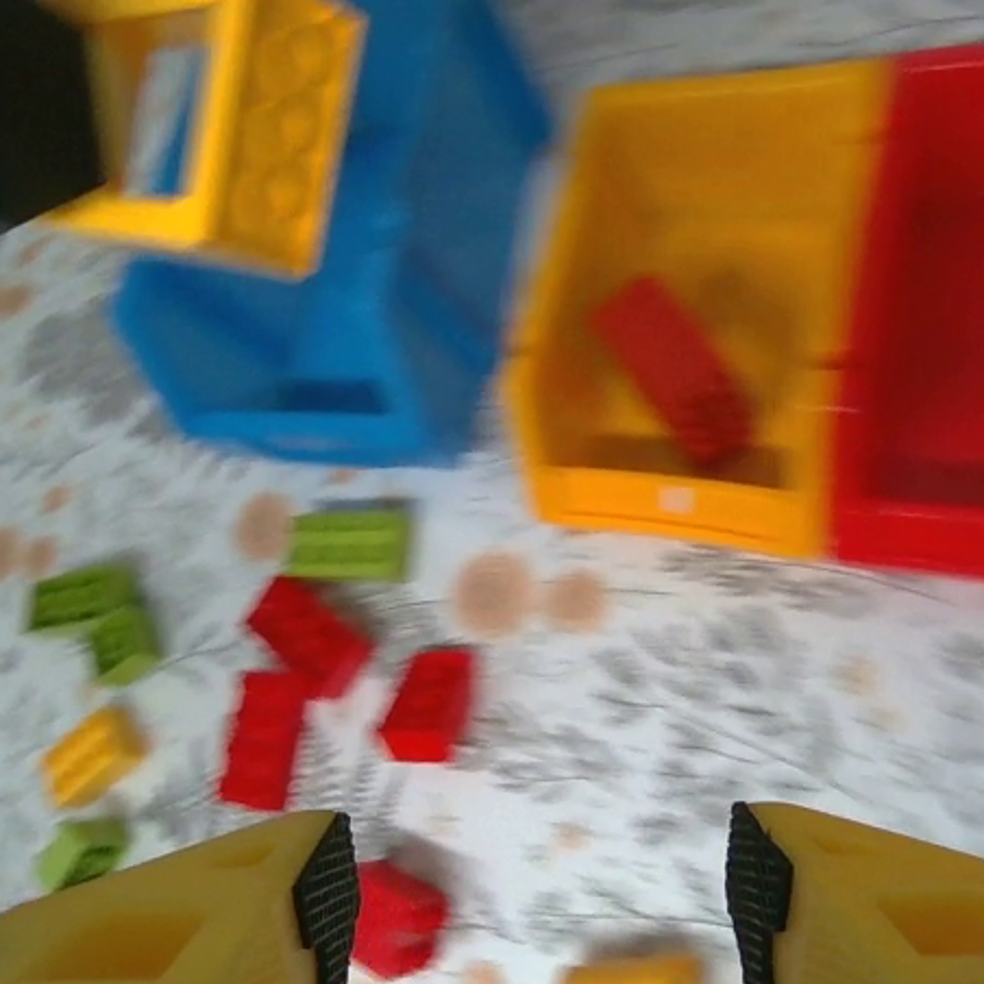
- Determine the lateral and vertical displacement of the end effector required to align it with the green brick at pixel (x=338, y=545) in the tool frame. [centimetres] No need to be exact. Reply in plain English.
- To center the green brick at pixel (x=338, y=545) on the tool axis, the gripper moves 9 cm to the left and 11 cm down.
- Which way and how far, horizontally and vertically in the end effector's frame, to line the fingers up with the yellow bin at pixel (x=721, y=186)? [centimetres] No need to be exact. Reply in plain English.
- In the gripper frame, pointing the fingers straight at the yellow bin at pixel (x=721, y=186) calls for a shift of 9 cm to the right and 5 cm up.
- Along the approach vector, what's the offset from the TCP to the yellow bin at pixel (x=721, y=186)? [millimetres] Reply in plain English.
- The forward distance from the fingertips along the gripper's axis to the yellow bin at pixel (x=721, y=186) is 339 mm.
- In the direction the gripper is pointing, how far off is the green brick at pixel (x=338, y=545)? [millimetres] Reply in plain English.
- Counting only the direction the gripper points, the green brick at pixel (x=338, y=545) is ahead of the jaw tips by 301 mm.
